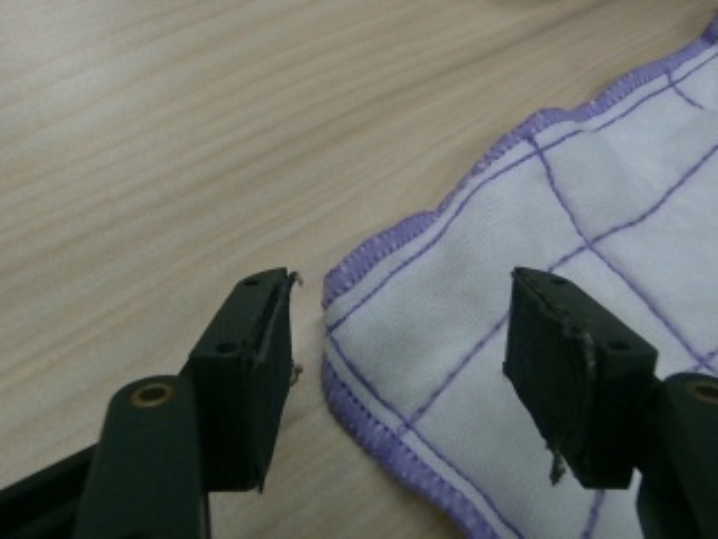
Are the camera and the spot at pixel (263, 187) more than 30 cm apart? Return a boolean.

False

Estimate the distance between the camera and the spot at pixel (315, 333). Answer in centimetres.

12.8

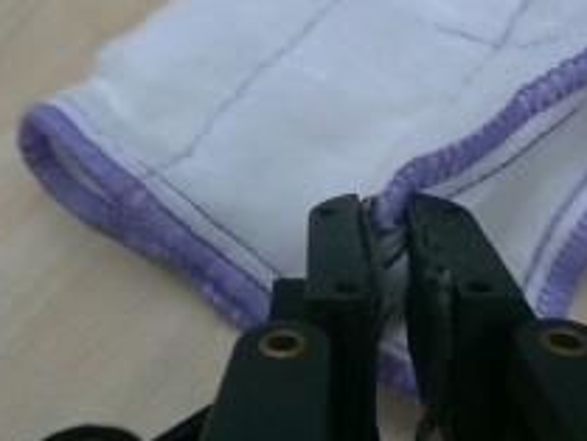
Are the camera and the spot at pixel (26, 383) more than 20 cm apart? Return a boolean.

False

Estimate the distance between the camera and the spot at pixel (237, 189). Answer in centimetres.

13.1

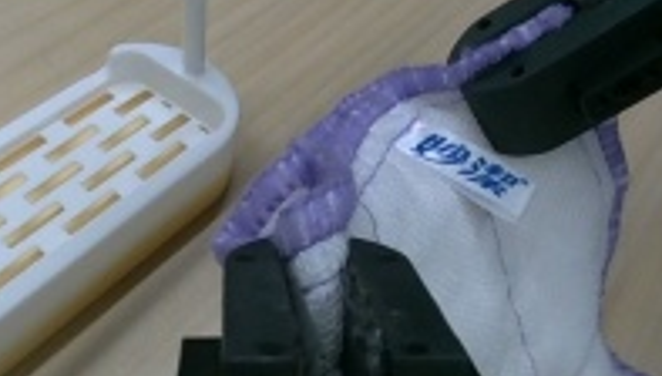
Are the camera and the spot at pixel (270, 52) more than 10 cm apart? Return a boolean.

True

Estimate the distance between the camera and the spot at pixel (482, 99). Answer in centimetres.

15.2

